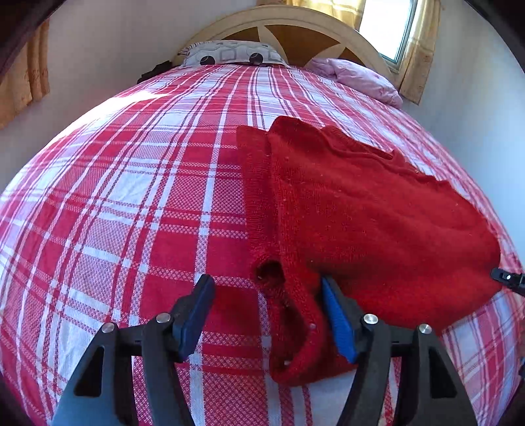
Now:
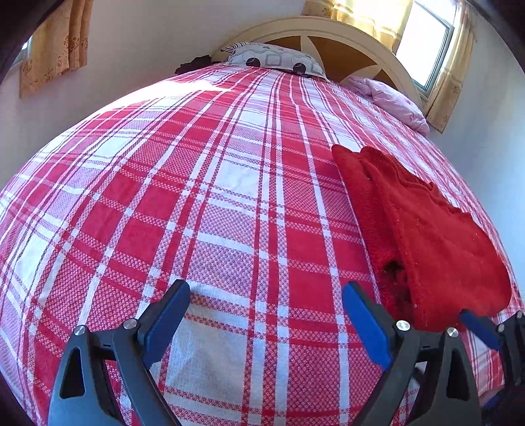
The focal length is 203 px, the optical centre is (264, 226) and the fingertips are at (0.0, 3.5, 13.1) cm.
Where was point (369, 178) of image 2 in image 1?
[268, 154]
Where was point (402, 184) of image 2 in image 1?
[335, 155]
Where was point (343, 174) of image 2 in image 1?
[241, 157]
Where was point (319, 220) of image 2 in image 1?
[200, 217]
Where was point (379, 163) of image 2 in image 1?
[292, 134]
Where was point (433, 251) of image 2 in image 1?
[369, 232]
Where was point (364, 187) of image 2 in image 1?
[256, 167]
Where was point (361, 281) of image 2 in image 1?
[238, 288]
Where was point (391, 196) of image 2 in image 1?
[291, 170]
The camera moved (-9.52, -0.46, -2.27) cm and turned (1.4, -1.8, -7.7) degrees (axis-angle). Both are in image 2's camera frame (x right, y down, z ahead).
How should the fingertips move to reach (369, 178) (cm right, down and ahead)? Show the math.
Match in image 1: (268, 154)
Lens distortion: too large to triangulate
Depth by eye ~ 19.3 cm
Right of the camera ~ 11.3 cm
Down from the camera ~ -5.1 cm
From the fingertips = (right, down, depth) - fingertips = (11.3, -5.1, 19.3) - (0.0, 3.5, 13.1) = (11.3, -8.6, 6.2) cm
Would closing now pinch that exact spot? no
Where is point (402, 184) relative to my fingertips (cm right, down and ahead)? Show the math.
Match in image 1: (335, 155)
Lens distortion: too large to triangulate
Depth by eye ~ 23.5 cm
Right of the camera ~ 19.6 cm
Down from the camera ~ -5.8 cm
From the fingertips = (right, down, depth) - fingertips = (19.6, -5.8, 23.5) - (0.0, 3.5, 13.1) = (19.6, -9.3, 10.4) cm
Would closing now pinch that exact spot? no
